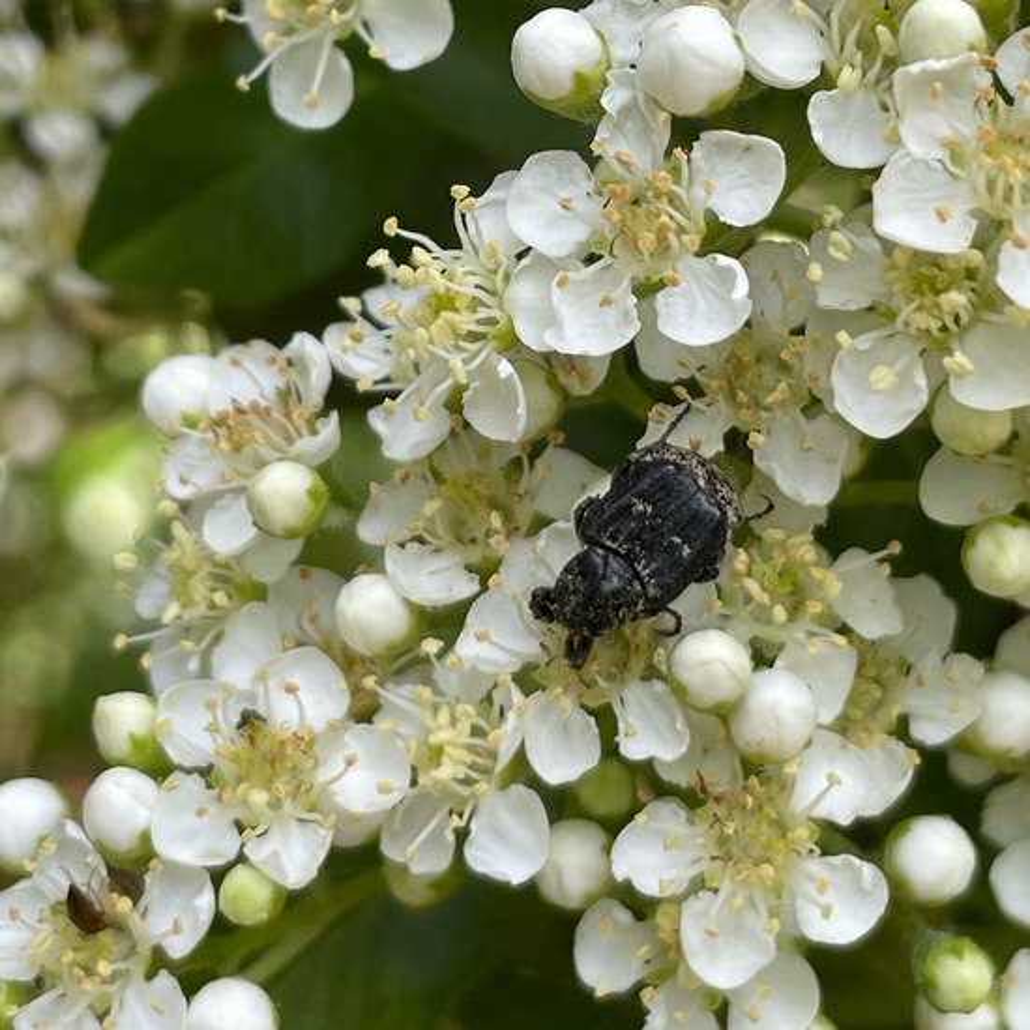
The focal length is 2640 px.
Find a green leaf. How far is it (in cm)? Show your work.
Location: (244, 191)
Opposite edges: (87, 225), (431, 139)
Size in the image = √((431 − 87)² + (225 − 139)²) = 355 px
True size ≈ 1.2 cm
Distance from the camera = focal length × true size ÷ size in the image = 2640 × 1.2 ÷ 355 = 8.9 cm
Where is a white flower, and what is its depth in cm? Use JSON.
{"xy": [446, 334], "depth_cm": 6.9}
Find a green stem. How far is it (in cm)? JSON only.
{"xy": [281, 933], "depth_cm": 7.2}
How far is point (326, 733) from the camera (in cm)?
7.0
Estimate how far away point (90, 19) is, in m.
0.10
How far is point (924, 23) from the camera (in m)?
0.07
